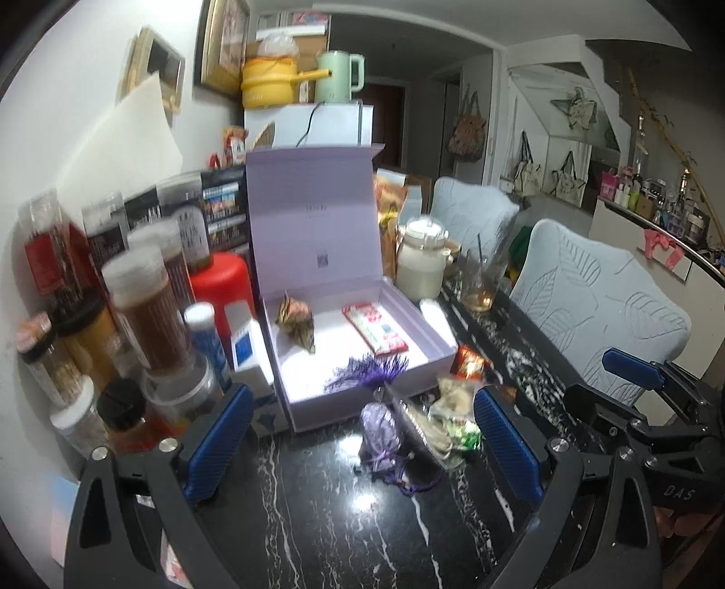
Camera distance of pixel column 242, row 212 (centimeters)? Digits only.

39.7

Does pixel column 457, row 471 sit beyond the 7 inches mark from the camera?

Yes

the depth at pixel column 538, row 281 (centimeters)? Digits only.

54.7

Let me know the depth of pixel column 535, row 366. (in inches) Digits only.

15.9

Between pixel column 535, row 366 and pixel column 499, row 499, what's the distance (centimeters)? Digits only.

25.7

